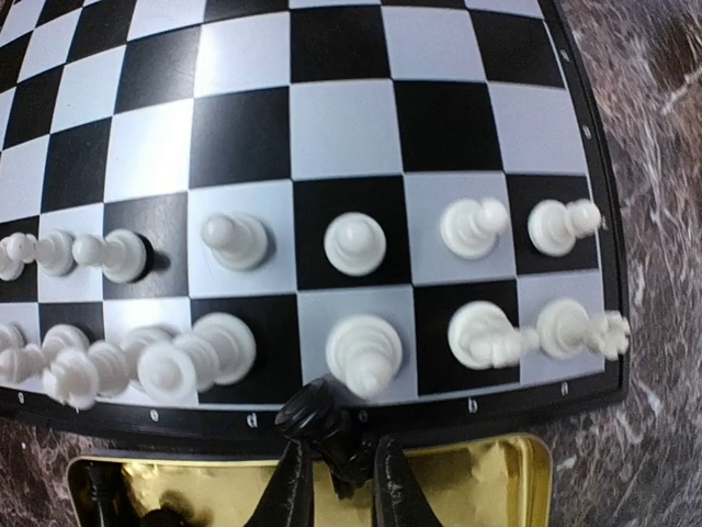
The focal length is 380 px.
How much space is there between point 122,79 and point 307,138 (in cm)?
7.5

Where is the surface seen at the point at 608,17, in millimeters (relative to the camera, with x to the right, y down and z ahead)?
(133, -123, 126)

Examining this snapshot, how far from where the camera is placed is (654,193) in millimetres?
119

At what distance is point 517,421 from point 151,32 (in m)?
0.182

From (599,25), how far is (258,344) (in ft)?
0.662

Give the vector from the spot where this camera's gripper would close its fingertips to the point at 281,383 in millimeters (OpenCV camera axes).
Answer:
(-17, -19, 6)

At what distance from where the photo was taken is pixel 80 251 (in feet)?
0.276

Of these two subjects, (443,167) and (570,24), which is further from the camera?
(570,24)

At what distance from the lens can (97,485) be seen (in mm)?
104

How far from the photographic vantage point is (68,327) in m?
0.096

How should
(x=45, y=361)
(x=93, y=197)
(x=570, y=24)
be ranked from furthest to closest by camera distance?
(x=570, y=24) → (x=93, y=197) → (x=45, y=361)

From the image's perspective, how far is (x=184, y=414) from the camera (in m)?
0.099

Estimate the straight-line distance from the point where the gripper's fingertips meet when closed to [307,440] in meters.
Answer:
0.015

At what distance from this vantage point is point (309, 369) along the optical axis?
100 millimetres

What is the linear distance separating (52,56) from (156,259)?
11.1 centimetres

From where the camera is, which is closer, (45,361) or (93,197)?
(45,361)

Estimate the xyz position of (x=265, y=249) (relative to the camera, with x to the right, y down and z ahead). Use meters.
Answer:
(-0.021, -0.004, 0.102)

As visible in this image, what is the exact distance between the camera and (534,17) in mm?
108

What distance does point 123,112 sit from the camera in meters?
0.107

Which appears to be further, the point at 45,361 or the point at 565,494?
the point at 565,494

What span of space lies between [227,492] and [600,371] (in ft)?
0.436

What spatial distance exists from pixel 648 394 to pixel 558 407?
6.2cm

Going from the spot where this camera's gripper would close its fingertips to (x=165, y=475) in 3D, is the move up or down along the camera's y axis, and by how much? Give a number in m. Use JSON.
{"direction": "down", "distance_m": 0.026}

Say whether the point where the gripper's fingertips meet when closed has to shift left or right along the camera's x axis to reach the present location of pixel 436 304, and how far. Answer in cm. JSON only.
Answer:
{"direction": "right", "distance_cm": 2.6}

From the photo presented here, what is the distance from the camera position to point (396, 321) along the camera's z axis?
0.330 feet

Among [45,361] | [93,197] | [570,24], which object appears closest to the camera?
[45,361]

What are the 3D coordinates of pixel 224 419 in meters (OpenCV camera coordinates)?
(-0.034, 0.045, 0.099)
